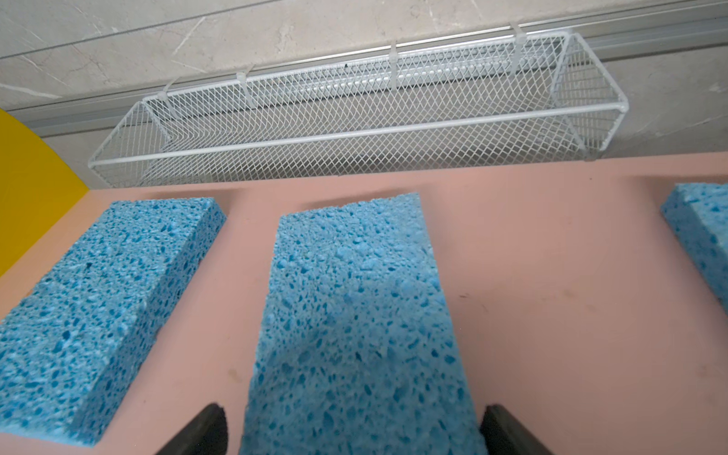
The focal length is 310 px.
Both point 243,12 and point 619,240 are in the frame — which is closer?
point 619,240

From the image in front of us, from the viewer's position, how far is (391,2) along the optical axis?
28.8 cm

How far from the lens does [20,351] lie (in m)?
0.127

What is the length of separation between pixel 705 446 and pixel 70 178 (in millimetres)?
369

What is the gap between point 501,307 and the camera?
0.420 feet

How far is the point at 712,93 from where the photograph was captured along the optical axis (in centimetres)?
31.6

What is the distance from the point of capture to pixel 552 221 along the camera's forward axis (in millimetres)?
155

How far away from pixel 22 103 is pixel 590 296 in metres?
0.620

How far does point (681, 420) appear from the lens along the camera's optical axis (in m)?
0.095

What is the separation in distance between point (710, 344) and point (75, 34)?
53.7cm

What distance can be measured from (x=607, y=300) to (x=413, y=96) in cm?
25.1

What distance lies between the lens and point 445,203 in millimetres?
174

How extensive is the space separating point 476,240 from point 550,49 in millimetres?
218

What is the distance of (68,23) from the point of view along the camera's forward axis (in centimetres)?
32.4

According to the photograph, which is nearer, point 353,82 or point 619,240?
point 619,240

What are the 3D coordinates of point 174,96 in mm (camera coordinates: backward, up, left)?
(-331, 131, 205)

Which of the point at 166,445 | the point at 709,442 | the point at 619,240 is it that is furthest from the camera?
the point at 619,240

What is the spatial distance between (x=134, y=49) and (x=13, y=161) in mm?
195

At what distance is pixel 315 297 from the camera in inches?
4.25

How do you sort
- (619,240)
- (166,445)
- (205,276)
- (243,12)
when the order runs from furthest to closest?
(243,12)
(205,276)
(619,240)
(166,445)

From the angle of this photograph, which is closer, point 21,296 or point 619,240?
point 619,240

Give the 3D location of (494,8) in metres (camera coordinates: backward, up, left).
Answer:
(-0.284, 0.180, -0.115)

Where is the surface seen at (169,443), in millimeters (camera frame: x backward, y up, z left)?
(-66, -46, 44)
